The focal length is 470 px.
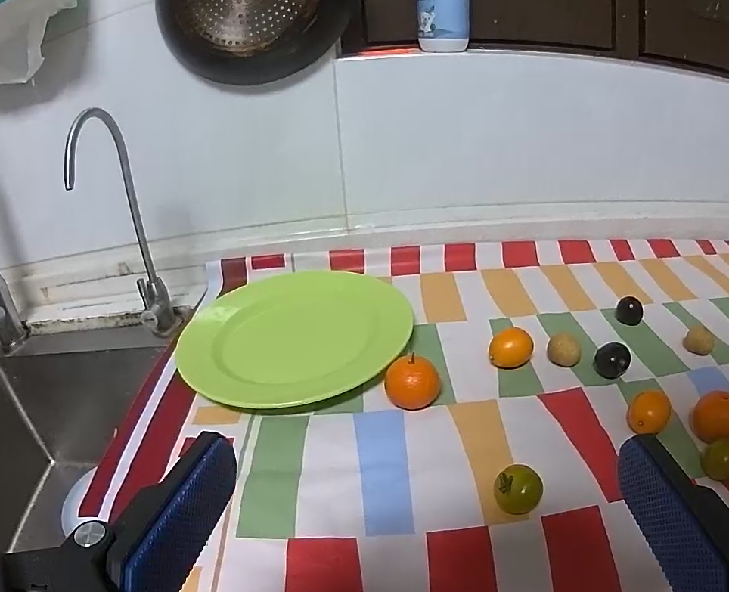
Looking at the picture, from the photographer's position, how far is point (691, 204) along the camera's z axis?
21.00 inches

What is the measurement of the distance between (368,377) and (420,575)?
6.20 inches

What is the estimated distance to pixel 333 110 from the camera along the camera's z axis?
0.491 m

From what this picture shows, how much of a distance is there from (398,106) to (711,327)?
41.1 cm

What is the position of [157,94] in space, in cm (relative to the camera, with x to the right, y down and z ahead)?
(-24.9, -23.3, 47.3)

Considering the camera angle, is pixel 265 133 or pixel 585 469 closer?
pixel 585 469

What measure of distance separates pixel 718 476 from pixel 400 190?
43.9 centimetres

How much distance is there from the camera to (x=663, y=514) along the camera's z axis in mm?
74

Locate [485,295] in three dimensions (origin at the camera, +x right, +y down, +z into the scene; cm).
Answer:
(12.6, -0.1, 47.2)

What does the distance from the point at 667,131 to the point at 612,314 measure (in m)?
0.289

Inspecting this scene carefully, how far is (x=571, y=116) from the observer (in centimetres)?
48.8

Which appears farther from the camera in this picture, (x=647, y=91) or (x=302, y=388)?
(x=647, y=91)

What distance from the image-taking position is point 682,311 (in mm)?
404

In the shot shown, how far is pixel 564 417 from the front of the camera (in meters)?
0.303

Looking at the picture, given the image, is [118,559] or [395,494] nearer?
[118,559]

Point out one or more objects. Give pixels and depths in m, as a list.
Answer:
- green plate (251,388): 0.354 m

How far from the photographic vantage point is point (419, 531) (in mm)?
239

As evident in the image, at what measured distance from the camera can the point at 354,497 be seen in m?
0.268
